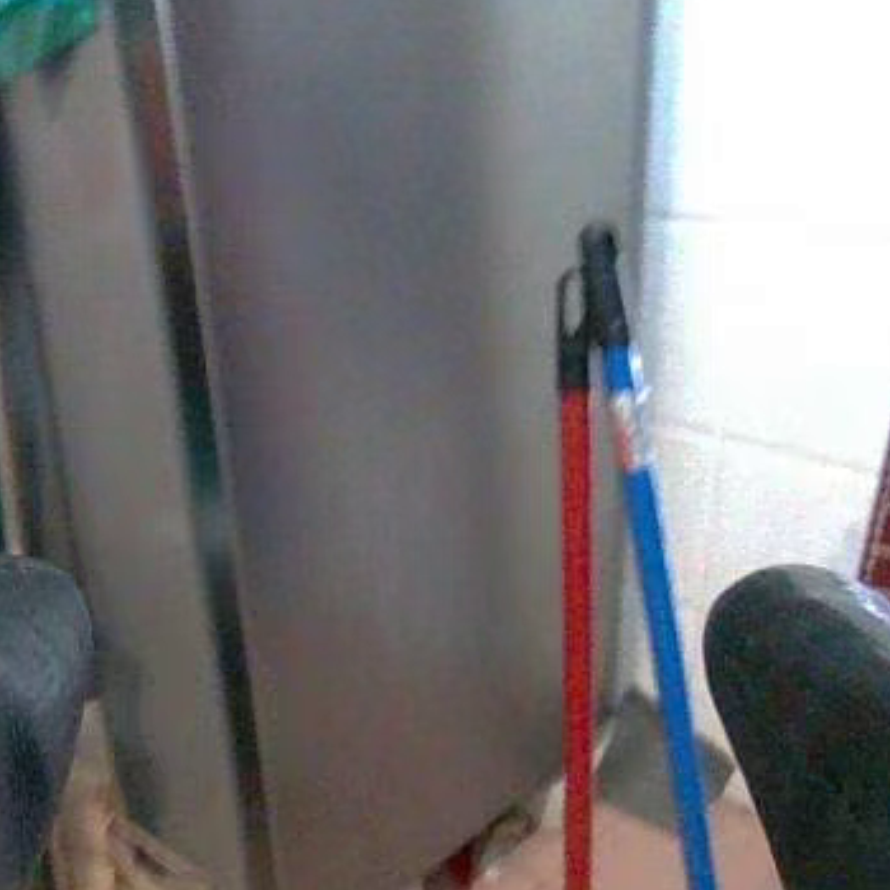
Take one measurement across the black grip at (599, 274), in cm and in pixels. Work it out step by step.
Real size ≈ 7.5 cm
Edges: (592, 224), (610, 347)
Size in pixels = √((610 - 592)² + (347 - 224)²) = 124 px
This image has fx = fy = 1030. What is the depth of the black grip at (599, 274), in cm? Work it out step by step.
Distance = focal length × real size / size in pixels = 1030 × 7.5 / 124 = 62.3 cm
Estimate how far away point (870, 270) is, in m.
1.045
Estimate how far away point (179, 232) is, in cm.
75.0
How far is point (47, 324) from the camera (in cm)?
93.5
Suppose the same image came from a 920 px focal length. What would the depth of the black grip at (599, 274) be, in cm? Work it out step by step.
Distance = focal length × real size / size in pixels = 920 × 7.5 / 124 = 55.6 cm
